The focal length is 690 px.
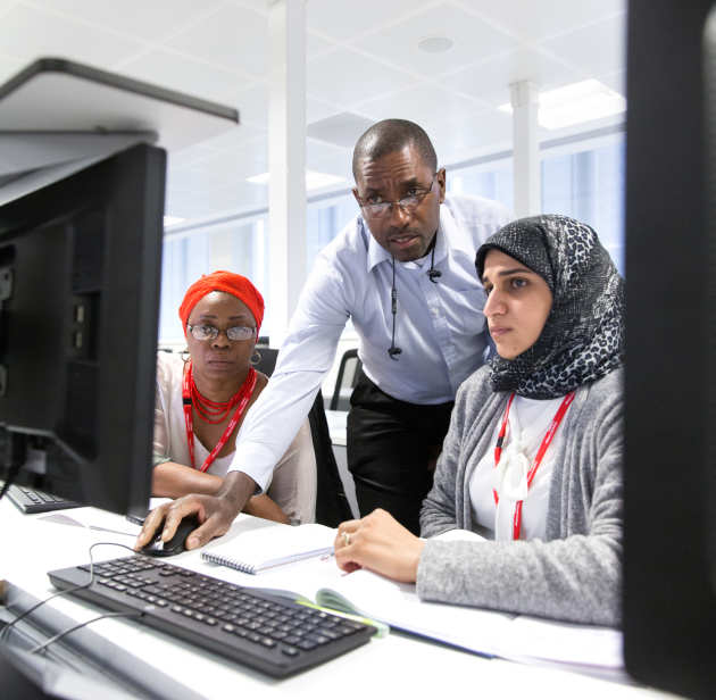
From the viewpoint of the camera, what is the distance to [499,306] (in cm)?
121

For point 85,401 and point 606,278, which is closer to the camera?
point 85,401

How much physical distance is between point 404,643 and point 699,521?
47 cm

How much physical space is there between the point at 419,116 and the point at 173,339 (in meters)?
5.14

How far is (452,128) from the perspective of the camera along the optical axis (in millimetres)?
5102

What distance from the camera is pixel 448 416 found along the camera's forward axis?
170 centimetres

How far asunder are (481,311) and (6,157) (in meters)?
1.14

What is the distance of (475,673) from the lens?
2.03 ft

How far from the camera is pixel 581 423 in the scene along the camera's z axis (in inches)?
41.1

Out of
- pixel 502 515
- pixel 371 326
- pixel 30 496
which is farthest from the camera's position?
pixel 371 326

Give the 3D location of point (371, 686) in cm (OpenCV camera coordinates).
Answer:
(1, 29, 59)

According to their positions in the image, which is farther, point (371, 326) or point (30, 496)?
point (371, 326)

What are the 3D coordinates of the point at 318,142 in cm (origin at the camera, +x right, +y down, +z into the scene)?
(-30, -159, 532)

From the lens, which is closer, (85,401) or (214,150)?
(85,401)

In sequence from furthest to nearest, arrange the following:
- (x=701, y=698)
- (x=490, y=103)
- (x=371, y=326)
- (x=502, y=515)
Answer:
(x=490, y=103) → (x=371, y=326) → (x=502, y=515) → (x=701, y=698)

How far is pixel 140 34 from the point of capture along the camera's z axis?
3.55m

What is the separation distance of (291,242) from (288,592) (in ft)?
8.59

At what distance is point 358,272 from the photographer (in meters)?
1.61

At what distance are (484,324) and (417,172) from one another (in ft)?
1.27

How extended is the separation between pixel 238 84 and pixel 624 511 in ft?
14.2

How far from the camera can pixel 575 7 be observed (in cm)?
345

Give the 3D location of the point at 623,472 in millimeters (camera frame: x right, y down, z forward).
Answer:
(117, 54, 306)

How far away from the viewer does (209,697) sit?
1.86ft
